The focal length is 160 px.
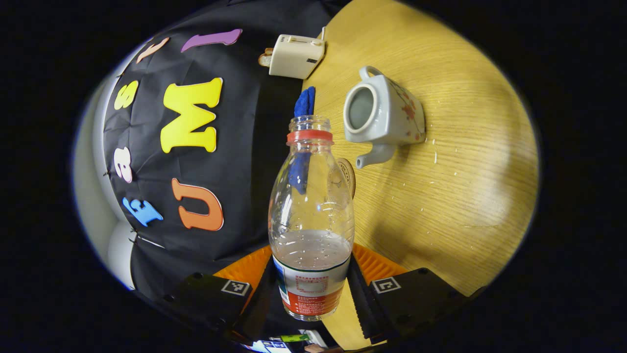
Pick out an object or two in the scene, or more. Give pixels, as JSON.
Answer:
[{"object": "white teapot", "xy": [384, 115]}, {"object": "round coaster", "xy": [349, 176]}, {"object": "water bottle", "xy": [311, 215]}, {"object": "white toaster", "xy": [296, 57]}, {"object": "blue towel", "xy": [304, 102]}]

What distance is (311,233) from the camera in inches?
3.27

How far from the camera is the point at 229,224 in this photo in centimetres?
62.3

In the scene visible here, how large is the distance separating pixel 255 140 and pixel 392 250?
1.813 ft

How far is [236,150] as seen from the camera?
52.9 centimetres

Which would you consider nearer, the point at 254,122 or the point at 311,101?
the point at 311,101

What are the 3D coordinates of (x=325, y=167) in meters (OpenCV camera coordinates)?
(0.007, -0.008, 0.089)

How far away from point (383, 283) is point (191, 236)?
0.89 metres

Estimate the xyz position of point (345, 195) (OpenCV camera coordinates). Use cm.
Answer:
(2.0, 1.1, 9.3)

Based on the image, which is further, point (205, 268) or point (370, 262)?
point (205, 268)

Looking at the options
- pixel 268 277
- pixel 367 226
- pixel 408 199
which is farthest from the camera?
pixel 367 226

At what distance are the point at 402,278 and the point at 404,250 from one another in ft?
0.28

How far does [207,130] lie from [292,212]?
23.39 inches

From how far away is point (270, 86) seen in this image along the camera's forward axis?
19.05 inches

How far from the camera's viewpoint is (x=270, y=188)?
2.039 feet

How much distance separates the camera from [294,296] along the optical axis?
0.09 meters

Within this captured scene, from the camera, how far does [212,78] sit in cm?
39.6

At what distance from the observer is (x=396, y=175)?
15.7 centimetres
